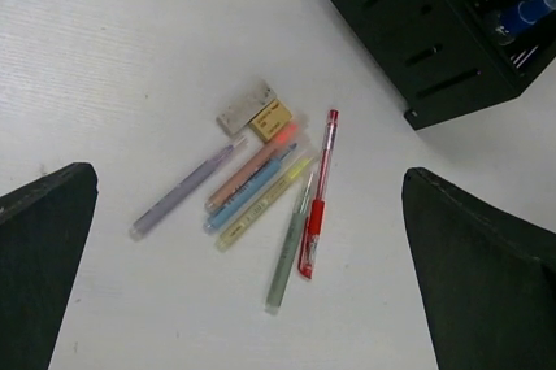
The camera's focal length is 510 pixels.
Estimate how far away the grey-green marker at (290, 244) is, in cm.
42.2
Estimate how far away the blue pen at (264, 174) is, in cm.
42.8
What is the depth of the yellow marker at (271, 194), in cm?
43.3
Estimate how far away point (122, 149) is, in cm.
39.5
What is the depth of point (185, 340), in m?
0.380
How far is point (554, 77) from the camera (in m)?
0.570
